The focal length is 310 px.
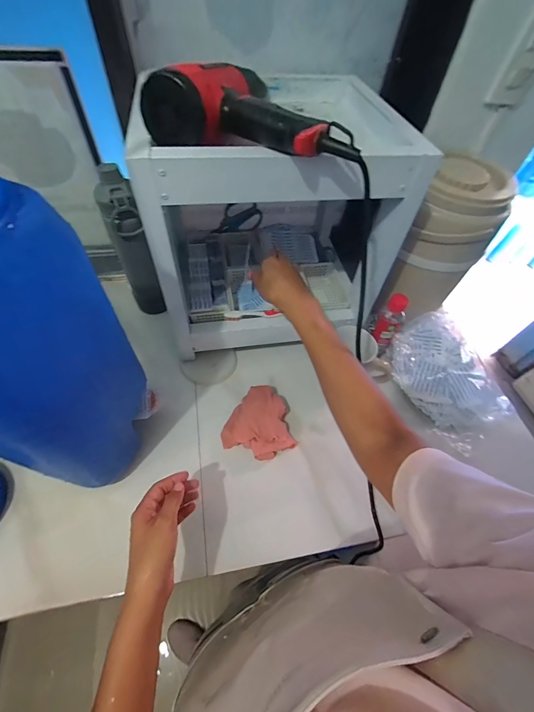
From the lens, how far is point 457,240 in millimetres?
553

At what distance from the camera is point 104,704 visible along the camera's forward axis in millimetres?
262

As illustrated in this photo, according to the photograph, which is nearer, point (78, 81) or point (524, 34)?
point (524, 34)

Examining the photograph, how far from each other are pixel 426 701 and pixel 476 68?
2.519 ft

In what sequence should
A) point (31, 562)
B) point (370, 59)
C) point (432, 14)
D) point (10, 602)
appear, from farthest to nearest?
1. point (370, 59)
2. point (432, 14)
3. point (31, 562)
4. point (10, 602)

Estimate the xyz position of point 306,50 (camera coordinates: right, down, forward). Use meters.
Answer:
(0.063, -0.490, 0.500)

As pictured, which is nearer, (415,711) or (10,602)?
(415,711)

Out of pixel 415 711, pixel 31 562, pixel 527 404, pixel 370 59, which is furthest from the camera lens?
pixel 527 404

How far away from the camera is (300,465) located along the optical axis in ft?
1.682

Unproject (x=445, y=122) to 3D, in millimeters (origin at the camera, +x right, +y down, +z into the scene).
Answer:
(320, -419, 560)

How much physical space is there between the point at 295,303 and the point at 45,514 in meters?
0.475

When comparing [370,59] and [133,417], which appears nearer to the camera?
[133,417]

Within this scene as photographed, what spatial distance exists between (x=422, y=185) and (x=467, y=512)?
0.371 m

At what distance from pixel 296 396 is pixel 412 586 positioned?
1.135ft

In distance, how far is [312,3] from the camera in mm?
461

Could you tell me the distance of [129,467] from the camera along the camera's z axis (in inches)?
19.05

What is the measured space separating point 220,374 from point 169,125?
38.7 cm

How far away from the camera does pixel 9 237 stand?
8.42 inches

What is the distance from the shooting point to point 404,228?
1.428ft

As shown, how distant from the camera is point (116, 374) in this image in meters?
0.370

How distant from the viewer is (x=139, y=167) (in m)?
0.320

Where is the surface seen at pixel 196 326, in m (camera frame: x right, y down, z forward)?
(-0.128, -0.054, 0.565)

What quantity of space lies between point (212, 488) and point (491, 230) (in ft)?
2.083
